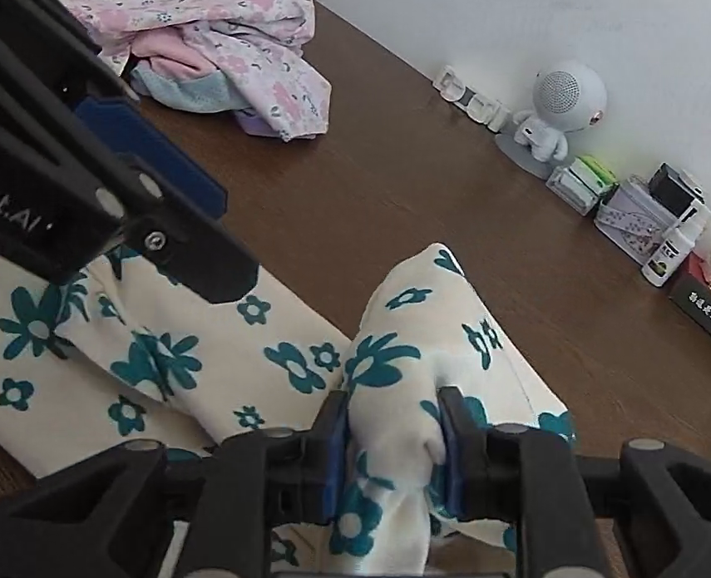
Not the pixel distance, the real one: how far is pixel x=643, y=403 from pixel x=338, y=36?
53.5 cm.
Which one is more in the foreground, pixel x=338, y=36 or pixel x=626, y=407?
Pixel x=626, y=407.
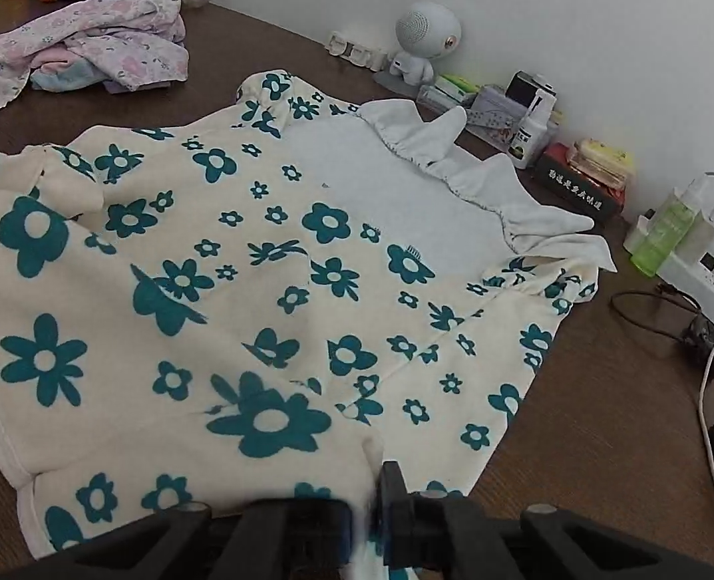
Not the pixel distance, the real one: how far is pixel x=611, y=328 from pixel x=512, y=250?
10.0 cm.
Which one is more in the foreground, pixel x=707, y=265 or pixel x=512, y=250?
Pixel x=512, y=250.
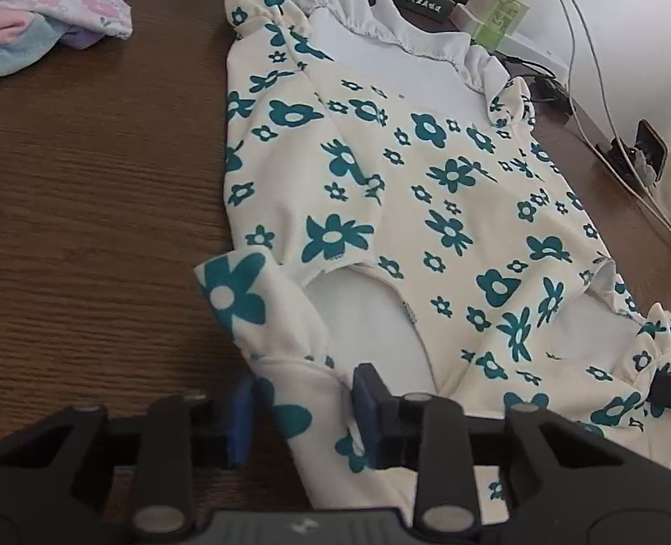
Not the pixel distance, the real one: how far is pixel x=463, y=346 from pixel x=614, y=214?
33.4 cm.
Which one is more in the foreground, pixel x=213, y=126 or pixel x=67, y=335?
Pixel x=67, y=335.
